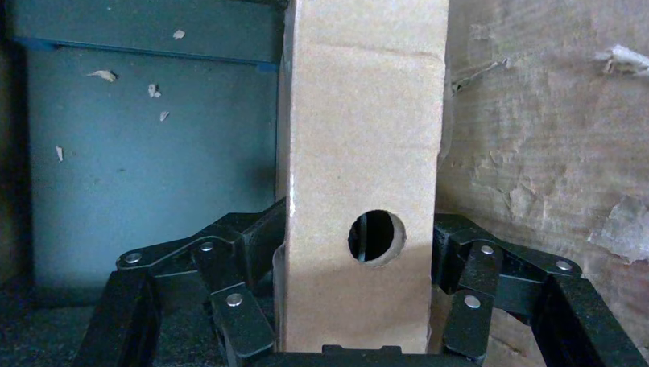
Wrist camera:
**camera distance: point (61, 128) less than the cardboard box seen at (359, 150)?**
no

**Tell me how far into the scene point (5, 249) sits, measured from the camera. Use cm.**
25.0cm

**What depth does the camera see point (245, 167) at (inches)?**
11.3in

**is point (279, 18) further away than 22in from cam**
no

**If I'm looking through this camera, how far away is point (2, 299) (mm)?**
248mm

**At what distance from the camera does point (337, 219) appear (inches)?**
4.5in

